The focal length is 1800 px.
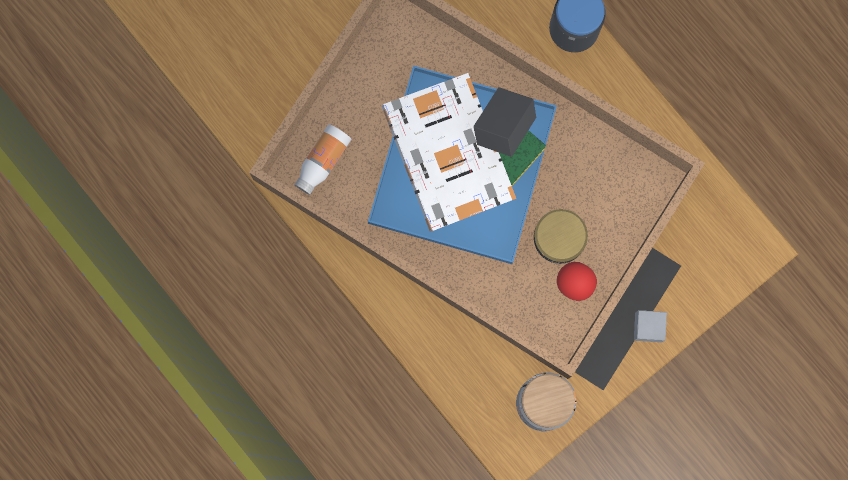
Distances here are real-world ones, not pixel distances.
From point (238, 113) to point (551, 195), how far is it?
0.526m

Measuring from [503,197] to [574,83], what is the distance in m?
0.215

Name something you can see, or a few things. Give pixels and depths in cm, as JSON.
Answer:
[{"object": "jar", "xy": [576, 23], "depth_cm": 282.6}, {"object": "can", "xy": [560, 236], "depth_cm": 286.5}]

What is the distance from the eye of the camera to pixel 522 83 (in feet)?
9.623

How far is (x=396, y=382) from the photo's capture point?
144.39 inches

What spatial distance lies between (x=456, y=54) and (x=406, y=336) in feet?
1.537

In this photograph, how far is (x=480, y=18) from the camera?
9.679 ft

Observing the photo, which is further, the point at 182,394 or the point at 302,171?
the point at 302,171

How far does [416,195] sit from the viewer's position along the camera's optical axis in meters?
2.835

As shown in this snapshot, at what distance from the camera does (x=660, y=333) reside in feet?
9.309

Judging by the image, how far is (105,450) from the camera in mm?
3647

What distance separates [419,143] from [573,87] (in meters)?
0.263

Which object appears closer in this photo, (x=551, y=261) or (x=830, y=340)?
(x=551, y=261)

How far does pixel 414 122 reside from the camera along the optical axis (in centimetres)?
282.5

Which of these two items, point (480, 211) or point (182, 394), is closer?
point (182, 394)

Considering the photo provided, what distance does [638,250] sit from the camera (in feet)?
9.468

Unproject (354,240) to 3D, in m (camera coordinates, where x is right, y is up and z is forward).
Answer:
(-0.110, -0.001, 2.846)

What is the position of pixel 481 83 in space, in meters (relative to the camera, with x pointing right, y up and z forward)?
(0.094, 0.255, 2.933)
